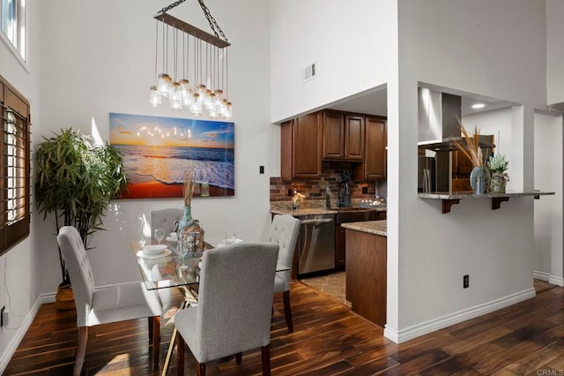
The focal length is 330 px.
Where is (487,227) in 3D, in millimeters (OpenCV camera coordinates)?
(2043, 389, 3277)

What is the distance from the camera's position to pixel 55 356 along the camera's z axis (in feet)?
7.98

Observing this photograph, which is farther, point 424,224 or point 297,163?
point 297,163

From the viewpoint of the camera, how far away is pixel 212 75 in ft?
14.0

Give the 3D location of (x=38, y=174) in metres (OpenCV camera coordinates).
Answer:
(-2.35, -0.13, 3.18)

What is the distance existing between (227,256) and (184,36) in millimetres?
3416

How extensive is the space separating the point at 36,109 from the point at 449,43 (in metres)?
3.98

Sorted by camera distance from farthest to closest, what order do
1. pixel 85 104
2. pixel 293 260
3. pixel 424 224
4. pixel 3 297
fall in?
1. pixel 293 260
2. pixel 85 104
3. pixel 424 224
4. pixel 3 297

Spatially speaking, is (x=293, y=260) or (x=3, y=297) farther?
(x=293, y=260)

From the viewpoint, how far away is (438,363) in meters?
2.35

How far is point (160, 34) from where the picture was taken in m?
3.93

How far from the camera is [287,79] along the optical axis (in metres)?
4.25

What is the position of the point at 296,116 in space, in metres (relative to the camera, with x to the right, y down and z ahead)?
(0.18, -0.90, 4.19)

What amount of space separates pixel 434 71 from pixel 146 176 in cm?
319

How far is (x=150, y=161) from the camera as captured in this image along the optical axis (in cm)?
387

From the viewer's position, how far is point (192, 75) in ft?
13.5

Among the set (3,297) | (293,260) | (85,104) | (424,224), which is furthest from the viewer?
(293,260)

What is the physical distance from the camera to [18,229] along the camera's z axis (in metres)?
2.48

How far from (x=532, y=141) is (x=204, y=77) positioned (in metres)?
3.89

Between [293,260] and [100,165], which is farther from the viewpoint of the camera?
[293,260]

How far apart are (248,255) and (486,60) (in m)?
3.12

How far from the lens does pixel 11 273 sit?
244 cm

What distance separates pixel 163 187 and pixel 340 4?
2783 millimetres
